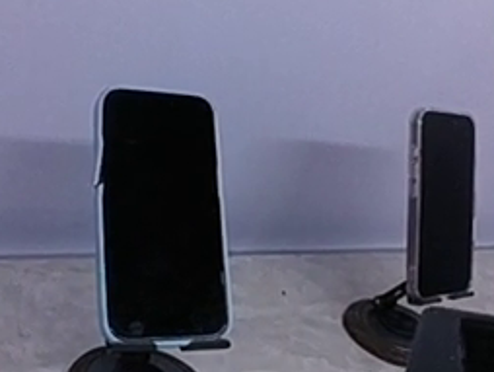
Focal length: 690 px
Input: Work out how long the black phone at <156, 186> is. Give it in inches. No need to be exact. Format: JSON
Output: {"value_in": 6}
